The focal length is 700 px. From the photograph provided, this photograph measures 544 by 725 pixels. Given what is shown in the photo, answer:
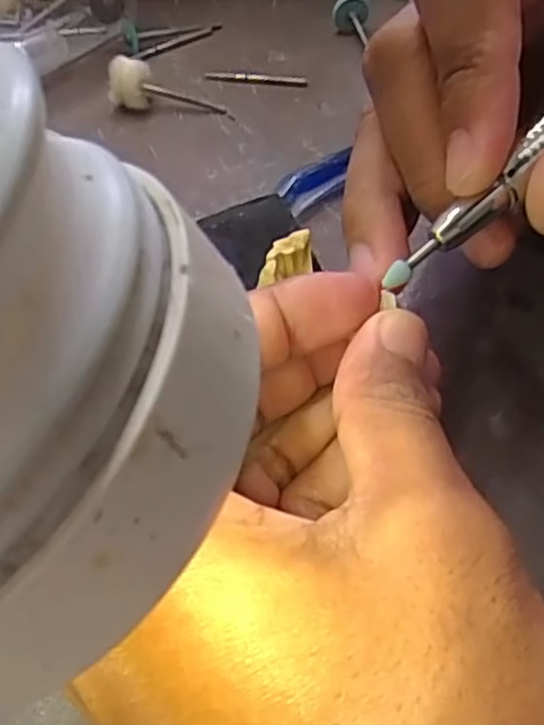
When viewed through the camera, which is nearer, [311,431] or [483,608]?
[483,608]

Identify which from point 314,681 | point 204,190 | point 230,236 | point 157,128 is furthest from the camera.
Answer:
point 157,128

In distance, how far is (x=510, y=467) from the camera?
0.584 ft

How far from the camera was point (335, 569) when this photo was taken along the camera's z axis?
0.307 feet

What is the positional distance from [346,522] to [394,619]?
0.066 ft

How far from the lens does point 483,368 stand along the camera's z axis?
0.655ft

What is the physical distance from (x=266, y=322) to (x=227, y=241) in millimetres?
90

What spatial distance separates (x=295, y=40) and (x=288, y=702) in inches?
11.93

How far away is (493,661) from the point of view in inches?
3.24

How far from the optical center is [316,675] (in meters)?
0.08

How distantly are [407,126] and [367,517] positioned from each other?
0.09 meters

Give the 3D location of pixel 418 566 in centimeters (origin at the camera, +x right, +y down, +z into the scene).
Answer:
(2.0, 2.8, 9.1)

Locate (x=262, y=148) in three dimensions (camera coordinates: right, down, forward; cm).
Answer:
(-0.3, -7.9, 26.8)

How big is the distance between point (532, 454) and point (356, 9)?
226mm

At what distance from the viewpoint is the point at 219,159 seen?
0.26 m

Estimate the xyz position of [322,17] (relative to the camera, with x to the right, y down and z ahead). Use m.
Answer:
(0.024, -0.157, 0.332)

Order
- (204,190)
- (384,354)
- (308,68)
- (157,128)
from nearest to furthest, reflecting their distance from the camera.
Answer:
(384,354) < (204,190) < (157,128) < (308,68)

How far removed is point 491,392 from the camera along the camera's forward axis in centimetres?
19.4

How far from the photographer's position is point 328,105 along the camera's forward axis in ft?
0.94

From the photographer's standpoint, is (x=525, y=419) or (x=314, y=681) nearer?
(x=314, y=681)

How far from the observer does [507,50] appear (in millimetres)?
137

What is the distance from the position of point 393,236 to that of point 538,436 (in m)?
0.07

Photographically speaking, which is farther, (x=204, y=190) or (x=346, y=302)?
(x=204, y=190)
